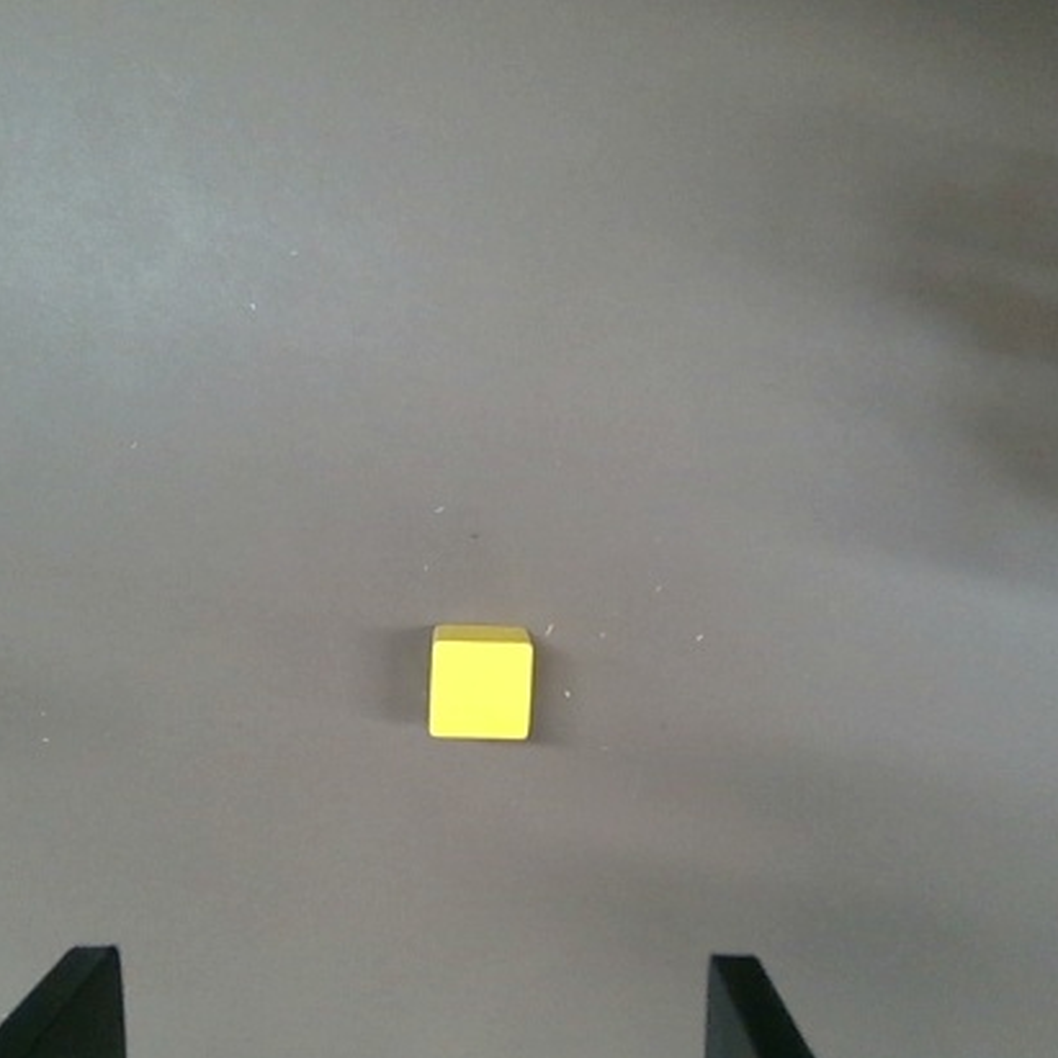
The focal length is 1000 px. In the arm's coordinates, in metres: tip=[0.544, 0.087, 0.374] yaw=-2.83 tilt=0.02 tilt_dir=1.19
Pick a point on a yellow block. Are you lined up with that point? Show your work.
Yellow block: at (485, 680)
Where the gripper would land: (469, 651)
Gap right in the picture ≈ 0.008 m
Gap up in the picture ≈ -0.014 m
Picture right, in the arm's axes = (cos(yaw), sin(yaw)) = (cos(-2.83), sin(-2.83)) = (-0.952, -0.307)
Picture up, in the arm's axes = (-sin(yaw), cos(yaw)) = (0.307, -0.952)
Move = gap right × picture right + gap up × picture up = 0.008 × (-0.952, -0.307) + (-0.014) × (0.307, -0.952) = (-0.012, 0.011) m
New position = tip + move = (0.544, 0.087) + (-0.012, 0.011) = (0.532, 0.098) m
Length of the move = √((-0.012)² + 0.011²) = 0.016 m
Lined up (within 0.02 m)? 0.016 < 0.02, so yes
